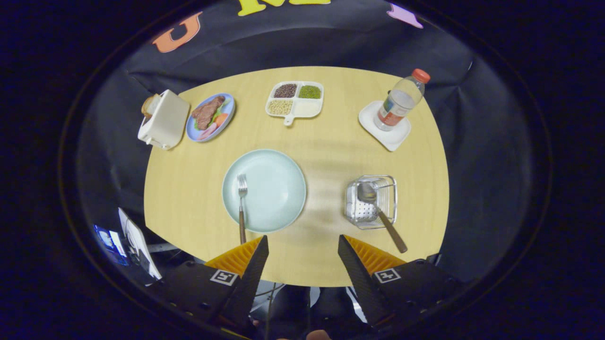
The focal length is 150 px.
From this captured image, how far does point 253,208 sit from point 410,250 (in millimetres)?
395

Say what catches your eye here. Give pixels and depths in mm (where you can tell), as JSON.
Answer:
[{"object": "pale green plate", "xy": [272, 188], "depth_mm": 322}, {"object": "wire cutlery holder", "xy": [371, 202]}, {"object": "wooden table", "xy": [331, 141], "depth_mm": 345}, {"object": "fork", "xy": [241, 208], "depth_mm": 298}]

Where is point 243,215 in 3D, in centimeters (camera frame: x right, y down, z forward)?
(-13.3, 10.2, 28.8)

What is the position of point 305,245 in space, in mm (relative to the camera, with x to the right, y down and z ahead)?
(-3, 176, 289)

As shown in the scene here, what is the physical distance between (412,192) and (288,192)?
288 millimetres

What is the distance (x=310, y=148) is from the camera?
345 millimetres

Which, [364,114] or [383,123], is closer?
[383,123]

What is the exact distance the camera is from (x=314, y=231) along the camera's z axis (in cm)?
29.6

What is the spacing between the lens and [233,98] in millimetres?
374

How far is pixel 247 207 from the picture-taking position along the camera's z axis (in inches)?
12.43

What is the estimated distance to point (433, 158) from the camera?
30.9cm

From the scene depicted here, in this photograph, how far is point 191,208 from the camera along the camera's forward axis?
0.330 metres

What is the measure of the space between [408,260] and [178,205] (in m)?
0.671

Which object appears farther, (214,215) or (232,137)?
(232,137)

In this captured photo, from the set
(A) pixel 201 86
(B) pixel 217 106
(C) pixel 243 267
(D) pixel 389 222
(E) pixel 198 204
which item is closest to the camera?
(C) pixel 243 267

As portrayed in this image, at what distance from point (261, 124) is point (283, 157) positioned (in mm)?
142

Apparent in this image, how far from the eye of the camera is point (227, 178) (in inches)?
12.43

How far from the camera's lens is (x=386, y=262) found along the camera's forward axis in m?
0.080
